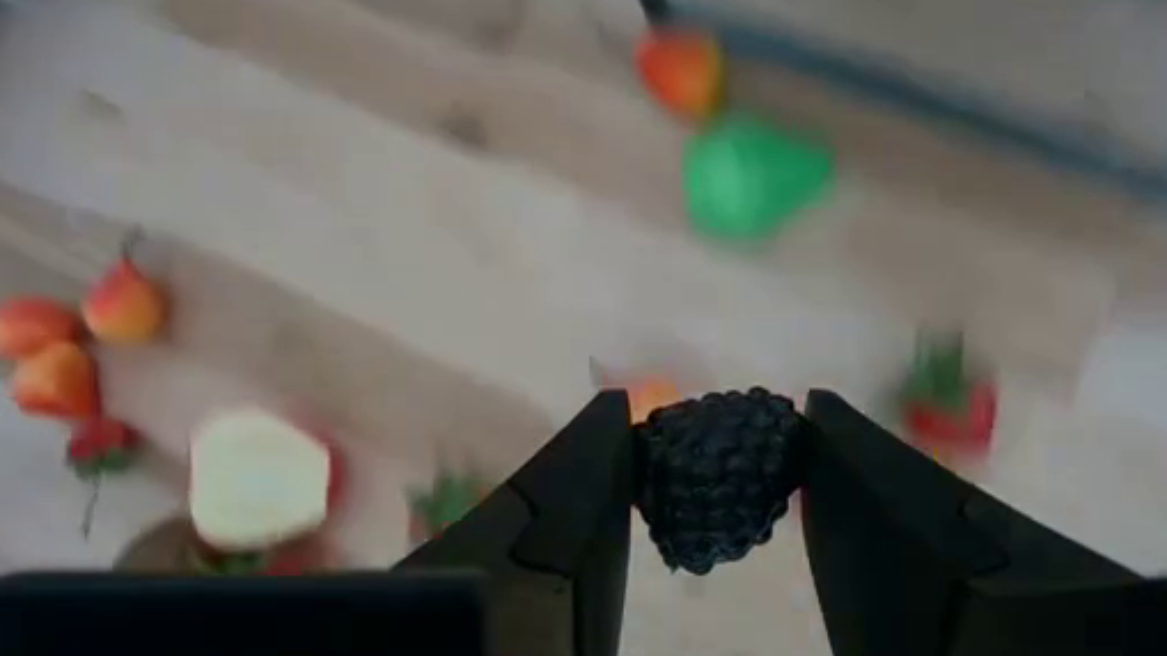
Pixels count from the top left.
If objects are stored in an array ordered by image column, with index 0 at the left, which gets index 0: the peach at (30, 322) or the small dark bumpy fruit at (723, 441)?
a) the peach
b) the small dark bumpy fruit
a
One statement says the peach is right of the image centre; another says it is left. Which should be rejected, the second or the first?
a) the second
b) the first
b
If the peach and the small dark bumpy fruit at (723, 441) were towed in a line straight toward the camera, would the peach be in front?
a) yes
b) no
b
